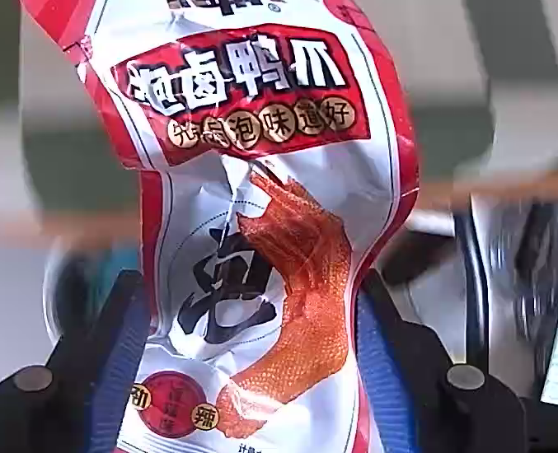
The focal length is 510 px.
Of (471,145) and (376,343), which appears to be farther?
(471,145)

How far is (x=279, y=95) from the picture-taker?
9.9 cm

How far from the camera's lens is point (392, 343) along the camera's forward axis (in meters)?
0.09

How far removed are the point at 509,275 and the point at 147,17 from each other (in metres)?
0.64

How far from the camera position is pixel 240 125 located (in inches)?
3.94

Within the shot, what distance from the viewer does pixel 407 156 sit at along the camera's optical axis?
104 millimetres

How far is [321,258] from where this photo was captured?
0.11 metres

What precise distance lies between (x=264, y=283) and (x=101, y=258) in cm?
62.2

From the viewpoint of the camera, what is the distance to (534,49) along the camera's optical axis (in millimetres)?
278

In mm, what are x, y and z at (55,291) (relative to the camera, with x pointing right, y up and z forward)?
(-293, -94, 623)

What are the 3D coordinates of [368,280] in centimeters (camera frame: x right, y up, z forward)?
(2.1, -1.3, 11.6)

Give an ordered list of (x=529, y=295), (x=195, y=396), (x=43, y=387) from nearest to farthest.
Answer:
1. (x=43, y=387)
2. (x=195, y=396)
3. (x=529, y=295)

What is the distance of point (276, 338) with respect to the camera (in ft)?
0.39

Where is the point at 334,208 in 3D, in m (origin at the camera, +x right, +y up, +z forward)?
(0.012, 0.004, 0.107)

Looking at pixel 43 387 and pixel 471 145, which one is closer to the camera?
pixel 43 387

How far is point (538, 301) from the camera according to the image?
25.63 inches

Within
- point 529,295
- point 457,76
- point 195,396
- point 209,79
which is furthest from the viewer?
point 529,295

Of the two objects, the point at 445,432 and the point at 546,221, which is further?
the point at 546,221

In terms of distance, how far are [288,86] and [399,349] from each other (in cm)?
5.6

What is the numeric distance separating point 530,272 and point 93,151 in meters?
0.62

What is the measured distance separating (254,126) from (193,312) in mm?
47

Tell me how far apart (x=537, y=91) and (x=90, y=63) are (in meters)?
0.28

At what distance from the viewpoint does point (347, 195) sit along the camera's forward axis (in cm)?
10.6
